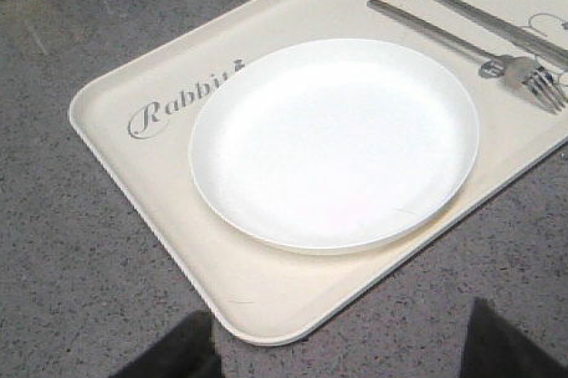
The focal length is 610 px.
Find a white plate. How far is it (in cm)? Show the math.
Position in the image: (337, 143)
Opposite edges: (190, 146), (477, 146)
Size in pixels = 477 - 190 = 287 px
Actual size ≈ 18.1 cm
Depth = focal length * actual size / size in pixels = 610 * 18.1 / 287 = 38.5 cm
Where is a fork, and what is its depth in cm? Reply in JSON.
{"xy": [522, 72], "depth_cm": 41.1}
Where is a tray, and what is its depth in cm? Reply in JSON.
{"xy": [270, 294], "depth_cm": 33.9}
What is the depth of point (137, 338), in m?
0.332
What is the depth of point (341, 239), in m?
0.352
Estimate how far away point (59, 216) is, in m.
0.389
